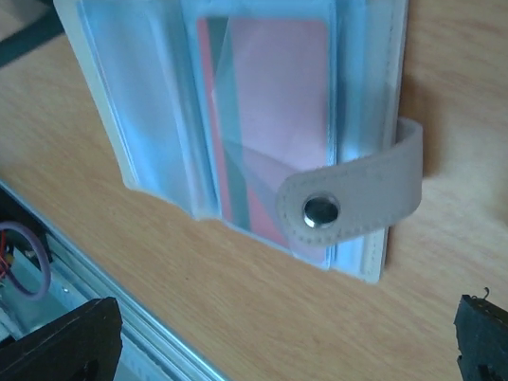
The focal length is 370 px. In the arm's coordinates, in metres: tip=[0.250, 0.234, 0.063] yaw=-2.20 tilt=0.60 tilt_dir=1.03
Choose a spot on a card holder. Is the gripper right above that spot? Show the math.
Card holder: at (244, 91)
Going straight down, the gripper lands at: (365, 228)
Error right in the picture: about -0.048 m
Error up in the picture: about 0.042 m
Picture right, in the arm's axes = (cos(yaw), sin(yaw)) = (cos(-2.20), sin(-2.20)) = (-0.589, -0.808)
Picture up, in the arm's axes = (-sin(yaw), cos(yaw)) = (0.808, -0.589)
Move = error right * picture right + error up * picture up = -0.048 * (-0.589, -0.808) + 0.042 * (0.808, -0.589) = (0.062, 0.014) m
New position = tip + move = (0.250, 0.234) + (0.062, 0.014) = (0.312, 0.248) m
Length of the move = sqrt(0.062^2 + 0.014^2) = 0.064 m
Lined up (within 0.02 m)? 0.064 >= 0.02, so no
